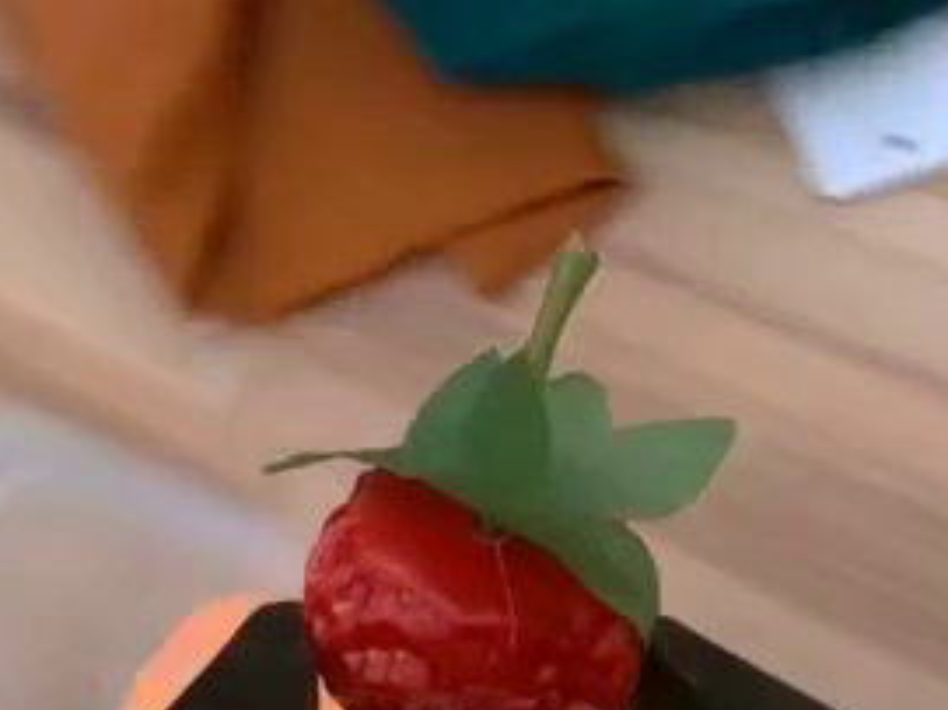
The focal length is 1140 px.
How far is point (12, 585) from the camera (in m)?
0.280
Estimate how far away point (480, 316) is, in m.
0.255
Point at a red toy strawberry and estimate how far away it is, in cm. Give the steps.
Location: (480, 568)
Edge pixels: (420, 409), (628, 695)
Size in pixels = sqrt((628 - 420)**2 + (695 - 409)**2) = 354 px
Actual size ~ 3.0 cm
Distance = focal length * actual size / size in pixels = 1140 * 3.0 / 354 = 9.7 cm
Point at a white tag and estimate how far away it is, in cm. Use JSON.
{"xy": [886, 110], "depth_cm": 23.3}
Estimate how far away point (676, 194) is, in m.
0.247
